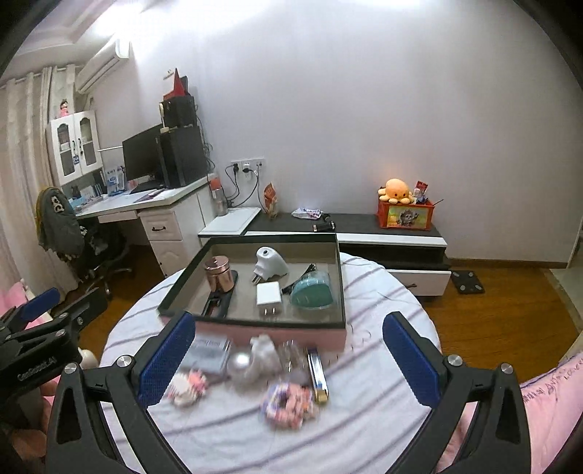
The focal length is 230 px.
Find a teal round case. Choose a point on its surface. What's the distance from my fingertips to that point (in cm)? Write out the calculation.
Where the fingertips would meet: at (289, 311), depth ≈ 12.9 cm
Teal round case: at (313, 290), depth ≈ 34.1 cm
Ahead = object depth - fingertip depth = 34.1 - 12.9 = 21.2 cm
Right of the fingertips ≈ 3.9 cm
Down from the fingertips ≈ 2.6 cm
Distance = √(ahead² + right² + down²) = √(21.2² + 3.9² + 2.6²) = 21.7 cm
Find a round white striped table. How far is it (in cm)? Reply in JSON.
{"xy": [382, 365], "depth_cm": 25.1}
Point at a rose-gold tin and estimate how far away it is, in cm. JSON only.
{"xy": [219, 274], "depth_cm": 37.5}
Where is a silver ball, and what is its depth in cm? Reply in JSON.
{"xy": [241, 363], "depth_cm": 24.7}
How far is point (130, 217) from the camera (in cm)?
118.0
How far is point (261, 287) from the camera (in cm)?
38.0
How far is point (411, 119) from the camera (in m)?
1.05
